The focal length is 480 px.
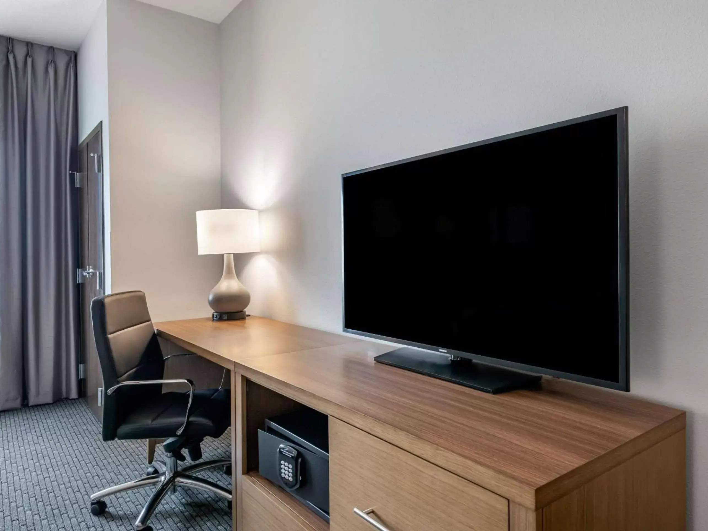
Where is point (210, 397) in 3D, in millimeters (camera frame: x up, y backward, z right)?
(-594, -2183, -649)

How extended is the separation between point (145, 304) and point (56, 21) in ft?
7.38

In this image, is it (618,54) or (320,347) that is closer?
(618,54)

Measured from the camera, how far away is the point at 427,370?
56.6 inches

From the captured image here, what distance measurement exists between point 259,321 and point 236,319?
167 millimetres

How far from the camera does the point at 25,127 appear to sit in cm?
350

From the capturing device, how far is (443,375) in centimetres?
138

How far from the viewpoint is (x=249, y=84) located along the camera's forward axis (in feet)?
9.70

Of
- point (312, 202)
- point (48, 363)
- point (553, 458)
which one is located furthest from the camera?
point (48, 363)

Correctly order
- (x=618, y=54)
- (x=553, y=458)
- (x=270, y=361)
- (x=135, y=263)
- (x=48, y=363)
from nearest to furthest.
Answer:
(x=553, y=458) < (x=618, y=54) < (x=270, y=361) < (x=135, y=263) < (x=48, y=363)

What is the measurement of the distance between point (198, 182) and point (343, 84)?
4.72 feet

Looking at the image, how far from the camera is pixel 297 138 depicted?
8.31 feet

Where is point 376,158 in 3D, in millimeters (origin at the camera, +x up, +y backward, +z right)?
(453, -2037, 94)

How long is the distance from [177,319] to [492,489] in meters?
2.66

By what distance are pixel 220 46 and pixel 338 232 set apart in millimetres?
1898

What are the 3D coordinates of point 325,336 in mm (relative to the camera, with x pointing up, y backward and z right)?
(-325, -2218, -129)

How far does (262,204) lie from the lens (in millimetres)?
2858

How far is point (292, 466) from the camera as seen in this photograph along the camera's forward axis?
57.5 inches

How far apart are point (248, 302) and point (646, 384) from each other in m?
2.11

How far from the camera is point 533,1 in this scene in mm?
1433

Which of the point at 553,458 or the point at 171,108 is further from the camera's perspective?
the point at 171,108

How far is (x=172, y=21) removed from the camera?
10.2 feet

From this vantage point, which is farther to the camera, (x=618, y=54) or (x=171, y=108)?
(x=171, y=108)
